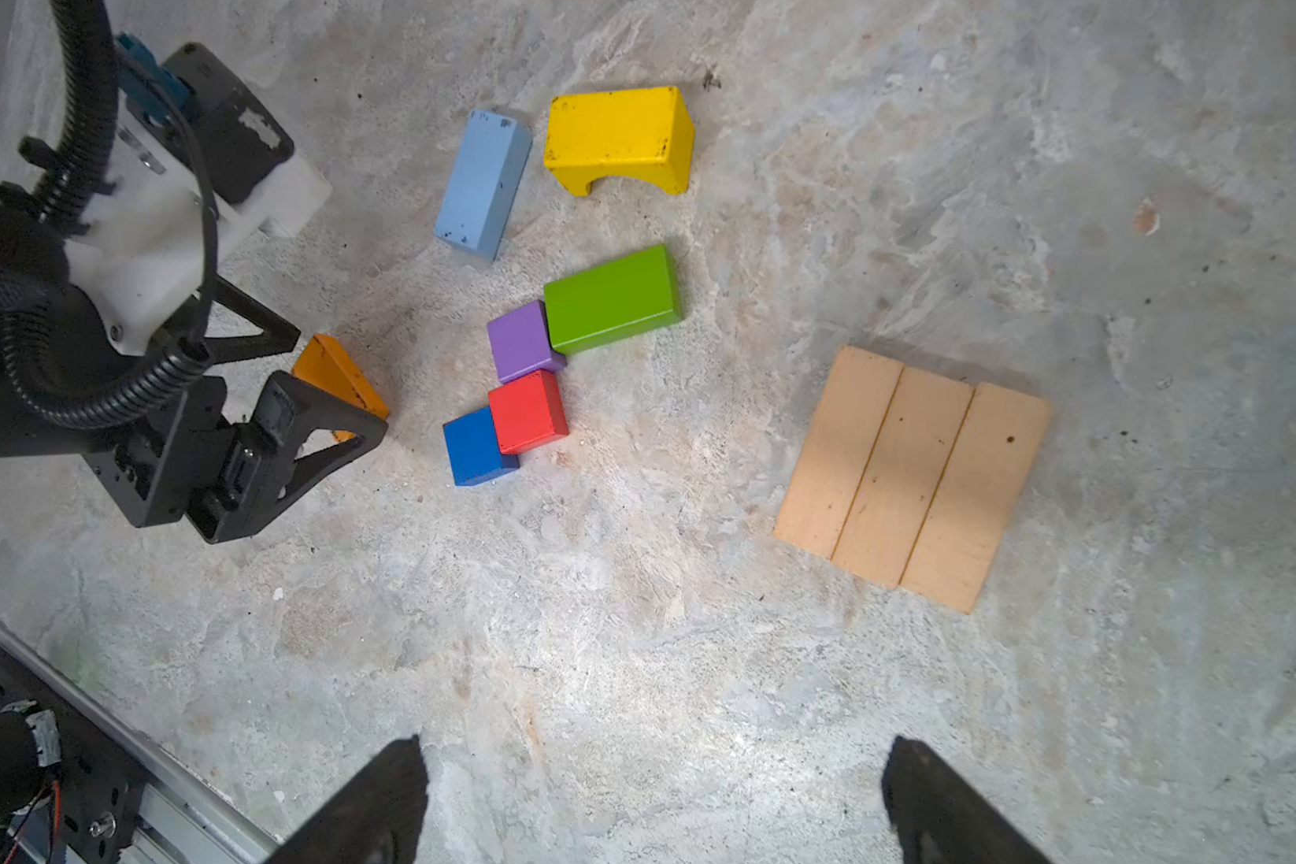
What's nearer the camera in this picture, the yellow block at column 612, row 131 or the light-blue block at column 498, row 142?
The yellow block.
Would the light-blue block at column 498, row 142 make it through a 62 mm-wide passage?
Yes.
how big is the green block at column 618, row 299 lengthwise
Approximately 62 mm.
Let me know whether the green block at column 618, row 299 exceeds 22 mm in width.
Yes.
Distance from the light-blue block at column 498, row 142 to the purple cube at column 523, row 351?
Approximately 97 mm.
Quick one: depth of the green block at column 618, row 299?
Approximately 234 mm.
